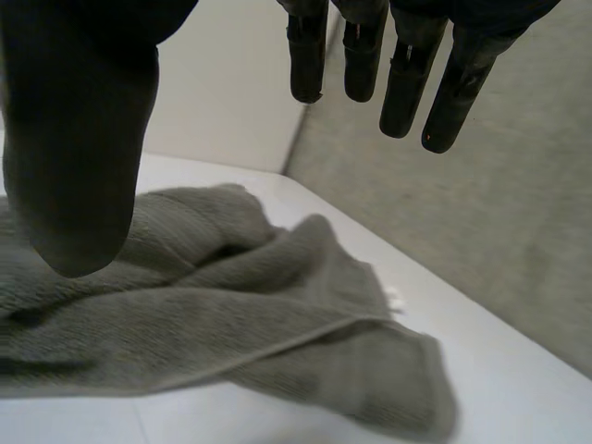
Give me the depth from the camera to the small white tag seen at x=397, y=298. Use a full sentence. Measured from the camera, the small white tag seen at x=397, y=298 is 519 millimeters away.
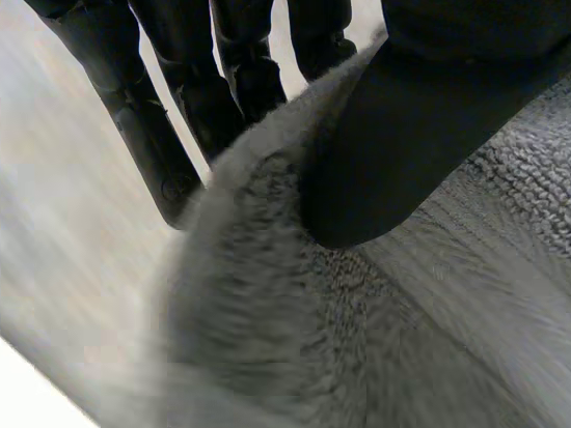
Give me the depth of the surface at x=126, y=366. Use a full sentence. Measured from the camera, the surface at x=126, y=366 is 578 millimeters away.
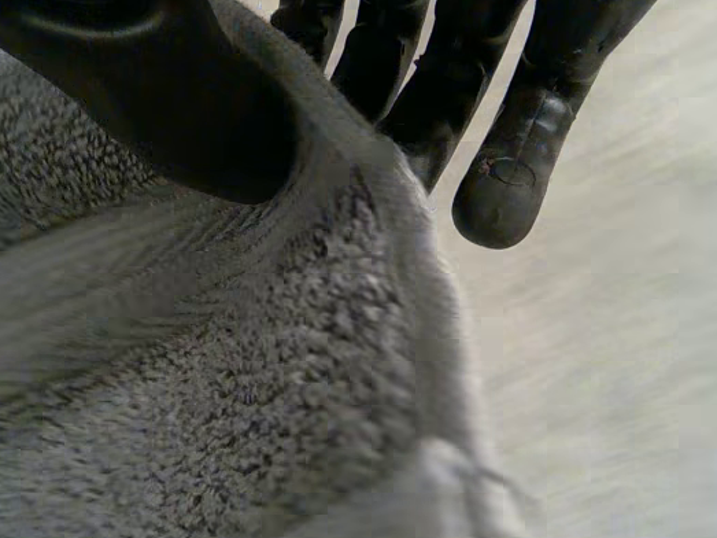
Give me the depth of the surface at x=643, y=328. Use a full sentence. Measured from the camera, the surface at x=643, y=328 is 535 millimeters away.
